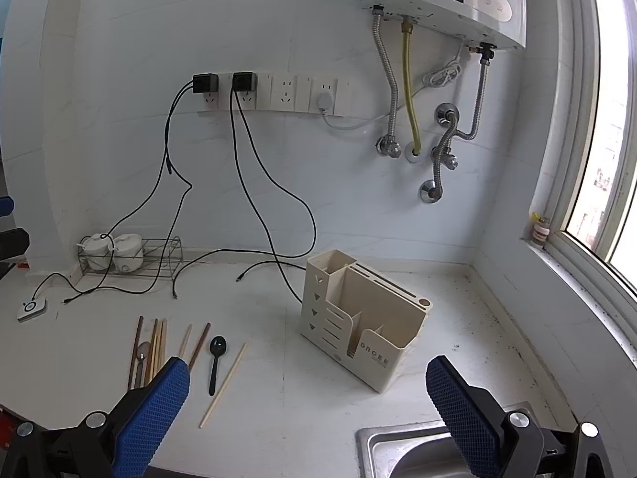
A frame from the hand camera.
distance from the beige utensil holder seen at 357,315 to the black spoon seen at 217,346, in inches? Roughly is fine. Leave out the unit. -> 10
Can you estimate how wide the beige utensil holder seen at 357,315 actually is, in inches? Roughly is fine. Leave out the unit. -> 8
